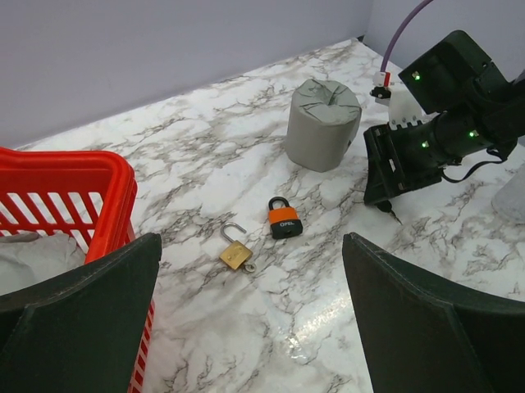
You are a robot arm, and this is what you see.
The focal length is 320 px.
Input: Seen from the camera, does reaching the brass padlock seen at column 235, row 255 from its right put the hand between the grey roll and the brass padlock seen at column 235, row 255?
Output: yes
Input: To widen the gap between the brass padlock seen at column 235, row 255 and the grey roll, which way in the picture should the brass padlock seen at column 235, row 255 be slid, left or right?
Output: left
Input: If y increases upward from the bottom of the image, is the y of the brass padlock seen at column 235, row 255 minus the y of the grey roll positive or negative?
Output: negative
